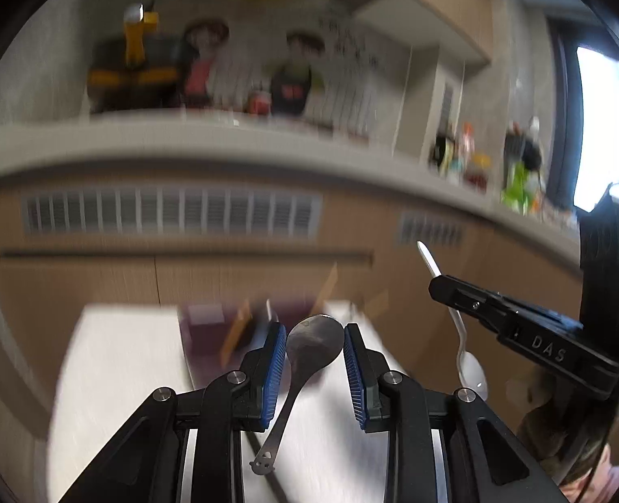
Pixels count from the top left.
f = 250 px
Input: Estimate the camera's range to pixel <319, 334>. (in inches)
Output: It's roughly 4.8 inches from the lens.
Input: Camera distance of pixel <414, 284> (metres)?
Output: The depth is 0.635 metres.
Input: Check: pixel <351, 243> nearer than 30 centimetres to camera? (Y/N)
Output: N.
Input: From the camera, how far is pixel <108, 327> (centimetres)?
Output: Looks like 30.6 centimetres.
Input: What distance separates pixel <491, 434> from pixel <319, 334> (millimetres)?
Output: About 93 millimetres.
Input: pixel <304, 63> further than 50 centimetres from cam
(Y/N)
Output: Y.
